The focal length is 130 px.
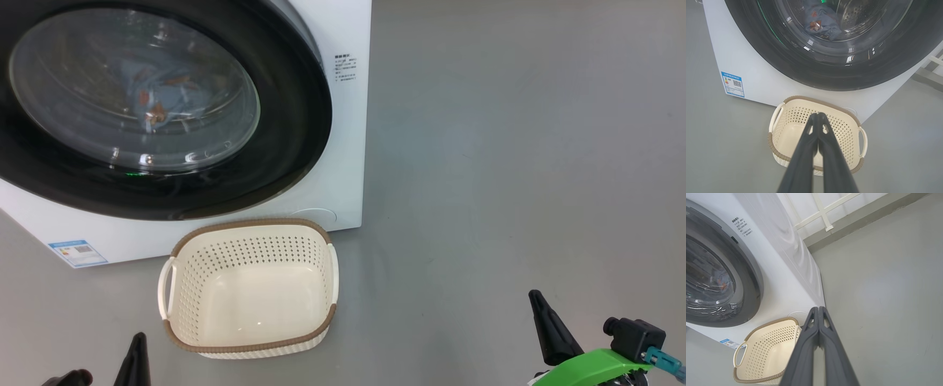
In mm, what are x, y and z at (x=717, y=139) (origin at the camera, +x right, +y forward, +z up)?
(-300, 412, -132)

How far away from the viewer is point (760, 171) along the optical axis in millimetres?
386

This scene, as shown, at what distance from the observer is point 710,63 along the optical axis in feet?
1.90

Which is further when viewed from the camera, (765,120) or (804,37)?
(765,120)

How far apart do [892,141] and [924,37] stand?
0.50 m

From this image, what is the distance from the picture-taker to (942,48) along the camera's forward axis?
1051mm

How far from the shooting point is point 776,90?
1.523 ft

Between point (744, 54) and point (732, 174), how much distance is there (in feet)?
1.09

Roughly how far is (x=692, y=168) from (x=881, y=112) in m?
0.79

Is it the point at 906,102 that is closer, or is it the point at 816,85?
the point at 816,85

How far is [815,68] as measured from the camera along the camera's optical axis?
343mm

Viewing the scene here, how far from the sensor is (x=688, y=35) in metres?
0.60

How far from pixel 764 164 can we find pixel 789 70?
0.29 m

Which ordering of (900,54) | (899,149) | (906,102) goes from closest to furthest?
(900,54) → (899,149) → (906,102)

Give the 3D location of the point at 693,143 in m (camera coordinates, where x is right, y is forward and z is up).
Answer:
(-0.354, 0.386, -0.137)

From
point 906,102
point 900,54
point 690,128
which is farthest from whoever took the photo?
point 906,102

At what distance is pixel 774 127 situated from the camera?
370 millimetres

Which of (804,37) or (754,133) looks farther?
(754,133)

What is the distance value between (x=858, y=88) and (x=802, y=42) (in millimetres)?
194

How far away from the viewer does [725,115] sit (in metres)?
0.47

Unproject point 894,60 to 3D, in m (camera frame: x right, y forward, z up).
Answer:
(0.189, 0.295, 0.086)

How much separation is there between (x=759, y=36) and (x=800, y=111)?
28.4 cm

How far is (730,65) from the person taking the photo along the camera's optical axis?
0.40m
